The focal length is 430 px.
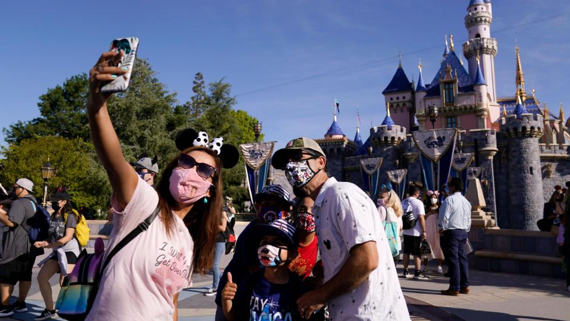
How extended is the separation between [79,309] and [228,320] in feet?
3.12

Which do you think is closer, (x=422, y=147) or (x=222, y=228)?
(x=222, y=228)

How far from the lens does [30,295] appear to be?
6.86m

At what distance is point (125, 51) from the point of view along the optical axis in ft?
4.88

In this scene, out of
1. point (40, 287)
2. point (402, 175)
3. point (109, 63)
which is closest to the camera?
point (109, 63)

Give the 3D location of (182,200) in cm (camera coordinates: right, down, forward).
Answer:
(-49, 19, 204)

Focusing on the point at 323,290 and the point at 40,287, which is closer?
the point at 323,290

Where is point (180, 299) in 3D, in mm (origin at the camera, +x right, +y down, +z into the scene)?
(-1590, 2108, 6478)

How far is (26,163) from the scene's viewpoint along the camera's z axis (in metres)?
33.8

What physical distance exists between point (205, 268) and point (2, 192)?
7.02 metres

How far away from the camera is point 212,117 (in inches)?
1375

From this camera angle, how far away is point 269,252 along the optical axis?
8.09 ft

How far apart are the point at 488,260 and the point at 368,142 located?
35.9 metres

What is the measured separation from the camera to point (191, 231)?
86.1 inches

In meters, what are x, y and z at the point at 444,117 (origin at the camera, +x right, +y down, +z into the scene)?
(15.33, -4.13, 40.79)

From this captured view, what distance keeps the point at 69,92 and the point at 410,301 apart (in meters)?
46.0

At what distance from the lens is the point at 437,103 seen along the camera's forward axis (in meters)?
41.3

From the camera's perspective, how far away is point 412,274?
8.97m

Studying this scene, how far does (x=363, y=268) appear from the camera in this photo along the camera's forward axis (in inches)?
77.7

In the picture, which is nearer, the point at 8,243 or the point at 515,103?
the point at 8,243

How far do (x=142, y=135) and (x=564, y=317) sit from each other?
2817 cm

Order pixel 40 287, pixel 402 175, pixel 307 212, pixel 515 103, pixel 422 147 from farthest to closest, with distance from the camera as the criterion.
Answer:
pixel 515 103
pixel 402 175
pixel 422 147
pixel 40 287
pixel 307 212

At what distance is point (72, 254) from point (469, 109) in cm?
3990
